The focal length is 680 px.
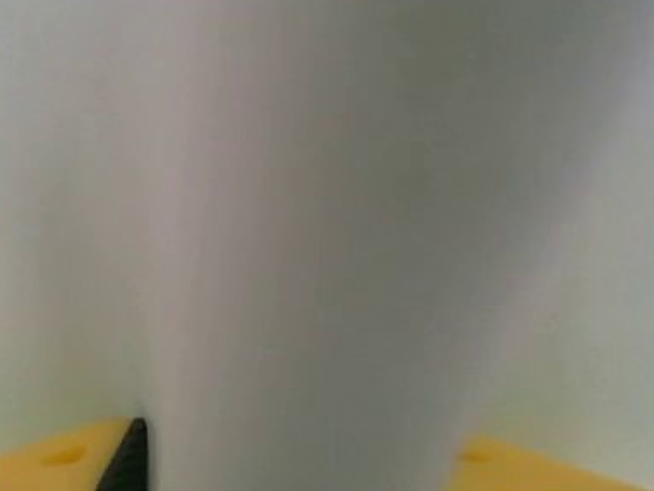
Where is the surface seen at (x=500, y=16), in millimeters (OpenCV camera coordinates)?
(17, -23, 67)

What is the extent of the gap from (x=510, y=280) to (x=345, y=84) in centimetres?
3.2

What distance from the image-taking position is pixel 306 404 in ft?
0.252

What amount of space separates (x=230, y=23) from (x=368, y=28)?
1.4cm

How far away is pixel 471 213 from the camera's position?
0.077m

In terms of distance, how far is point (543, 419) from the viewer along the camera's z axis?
0.328 feet

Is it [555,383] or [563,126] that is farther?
[555,383]

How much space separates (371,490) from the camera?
0.075m

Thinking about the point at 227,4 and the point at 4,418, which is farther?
the point at 4,418

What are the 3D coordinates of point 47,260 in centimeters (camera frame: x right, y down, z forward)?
(-3.5, 0.2, 8.1)

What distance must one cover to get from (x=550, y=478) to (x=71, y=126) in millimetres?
65

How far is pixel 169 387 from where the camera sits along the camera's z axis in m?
0.088

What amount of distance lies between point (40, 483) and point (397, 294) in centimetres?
4.4

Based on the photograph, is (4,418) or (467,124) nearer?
(467,124)

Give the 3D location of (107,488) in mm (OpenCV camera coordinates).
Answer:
(-24, 27, 74)

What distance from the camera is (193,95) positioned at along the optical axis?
7.0 cm

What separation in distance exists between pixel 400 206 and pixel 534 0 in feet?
0.081

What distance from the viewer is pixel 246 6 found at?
6.6 cm

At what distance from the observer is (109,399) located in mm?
93

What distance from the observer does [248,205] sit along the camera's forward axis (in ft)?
0.245
